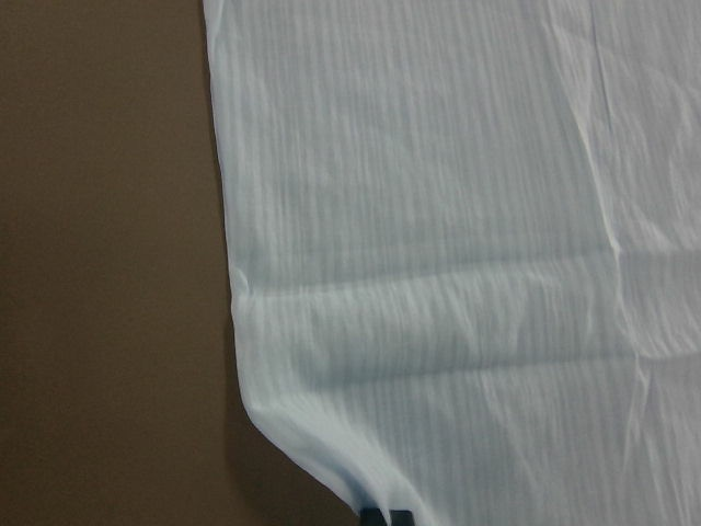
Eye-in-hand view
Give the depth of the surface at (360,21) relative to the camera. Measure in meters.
0.228 meters or so.
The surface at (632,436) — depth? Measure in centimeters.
Maybe 20.1 centimeters.
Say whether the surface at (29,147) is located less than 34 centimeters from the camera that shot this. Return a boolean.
true
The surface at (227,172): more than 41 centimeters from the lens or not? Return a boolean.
false
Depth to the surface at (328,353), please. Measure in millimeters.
I'd say 196 millimeters.
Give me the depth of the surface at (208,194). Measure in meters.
Maybe 0.206 meters.
